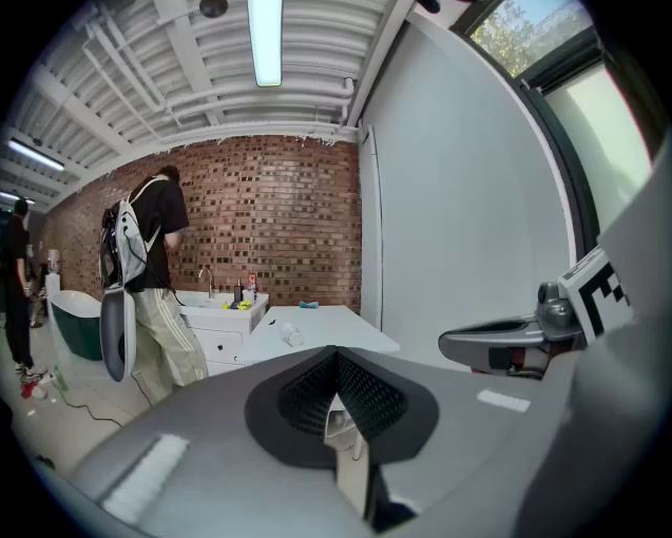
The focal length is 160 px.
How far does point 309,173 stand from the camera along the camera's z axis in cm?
139.7

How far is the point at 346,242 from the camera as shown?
4.764 ft

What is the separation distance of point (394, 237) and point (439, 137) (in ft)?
1.95

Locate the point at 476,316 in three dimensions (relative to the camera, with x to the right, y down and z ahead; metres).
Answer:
(0.470, 0.162, 0.422)

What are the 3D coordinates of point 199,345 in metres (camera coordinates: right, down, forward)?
(-0.851, 0.481, 0.760)

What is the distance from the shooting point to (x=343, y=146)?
4.836 feet

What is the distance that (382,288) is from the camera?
107.0cm

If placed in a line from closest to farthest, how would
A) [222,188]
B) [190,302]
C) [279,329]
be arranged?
[279,329], [190,302], [222,188]

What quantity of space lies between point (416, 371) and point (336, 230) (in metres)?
1.43

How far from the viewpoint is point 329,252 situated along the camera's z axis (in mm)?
1419

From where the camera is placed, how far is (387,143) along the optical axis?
0.94m

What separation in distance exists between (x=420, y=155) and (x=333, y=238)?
0.94m

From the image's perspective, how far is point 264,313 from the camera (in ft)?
3.92

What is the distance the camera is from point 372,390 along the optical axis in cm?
7.0

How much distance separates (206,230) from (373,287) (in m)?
1.56

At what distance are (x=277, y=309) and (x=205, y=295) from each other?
715 millimetres

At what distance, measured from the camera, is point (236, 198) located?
4.134ft

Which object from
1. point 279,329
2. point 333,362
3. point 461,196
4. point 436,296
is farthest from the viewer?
point 279,329

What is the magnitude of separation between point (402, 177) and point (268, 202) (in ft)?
3.68

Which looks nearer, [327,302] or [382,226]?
[382,226]

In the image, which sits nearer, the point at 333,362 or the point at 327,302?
the point at 333,362

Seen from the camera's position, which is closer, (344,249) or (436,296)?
(436,296)

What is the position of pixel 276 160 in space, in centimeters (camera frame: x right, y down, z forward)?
(-57.9, -106.5, 133.6)
